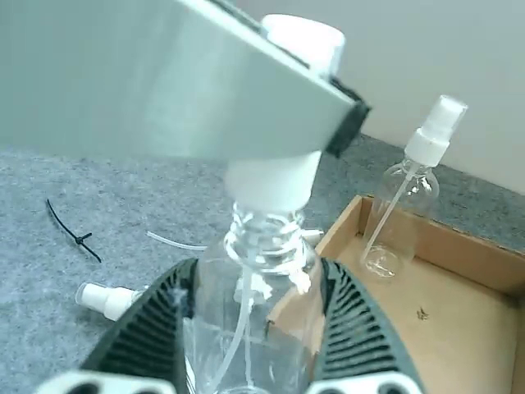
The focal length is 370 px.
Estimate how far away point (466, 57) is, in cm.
39.0
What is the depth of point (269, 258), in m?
0.104
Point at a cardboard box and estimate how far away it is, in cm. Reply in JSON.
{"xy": [454, 309], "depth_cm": 28.4}
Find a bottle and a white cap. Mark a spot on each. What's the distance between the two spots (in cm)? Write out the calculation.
Bottle: pixel (407, 193), depth ≈ 25.9 cm
White cap: pixel (429, 143), depth ≈ 23.4 cm
Gap in the image plane ≈ 3.2 cm
Depth gap = 25.9 - 23.4 = 2.5 cm
Straight-line distance = sqrt(gap in the image plane^2 + depth gap^2) = sqrt(3.2^2 + 2.5^2) = 4.1 cm
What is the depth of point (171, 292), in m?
0.102
